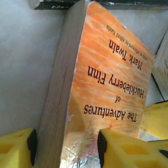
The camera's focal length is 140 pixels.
> you're the gripper. is the tilted orange paperback book located at column 110, row 80 less than 9cm from your fingertips? True or false?
true
